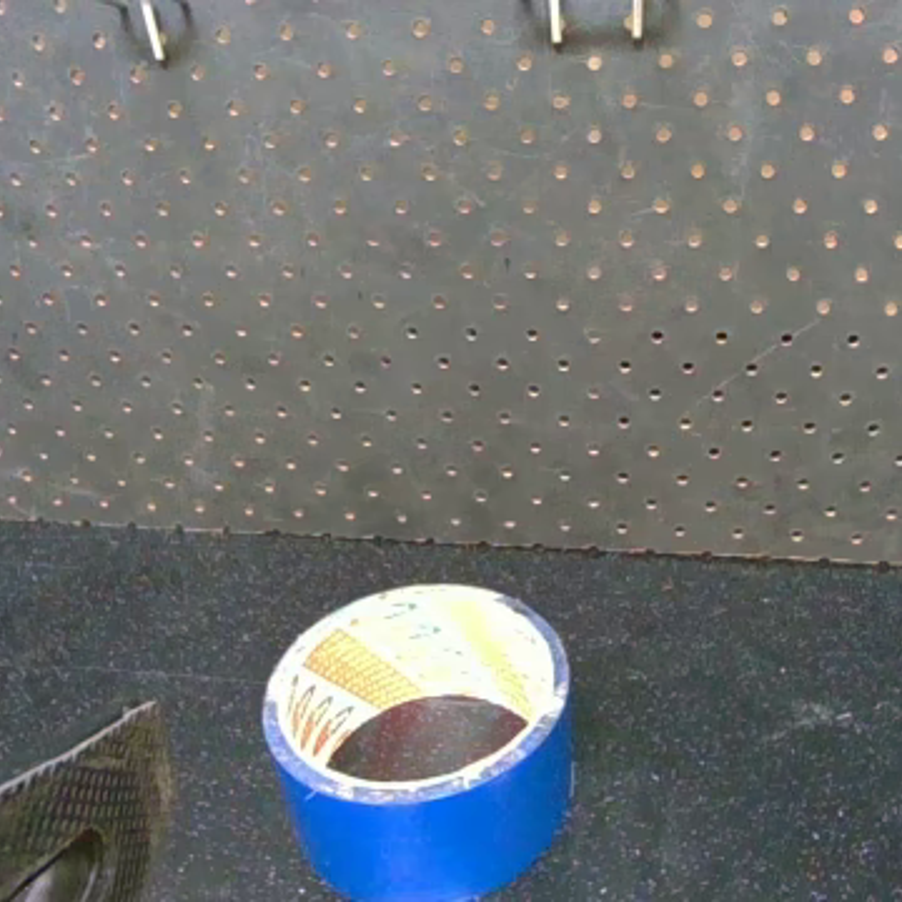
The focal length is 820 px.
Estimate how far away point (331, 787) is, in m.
0.22
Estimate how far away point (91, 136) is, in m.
0.33
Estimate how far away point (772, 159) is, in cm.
29.9
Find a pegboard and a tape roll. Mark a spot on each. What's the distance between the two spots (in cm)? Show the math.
Pegboard: pixel (805, 279), depth ≈ 31.6 cm
Tape roll: pixel (414, 710), depth ≈ 30.0 cm
Offset in the image plane ≈ 21.9 cm
Depth offset = 31.6 − 30.0 = 1.6 cm
Total distance = √(offset in the image plane² + depth offset²) = √(21.9² + 1.6²) = 22.0 cm
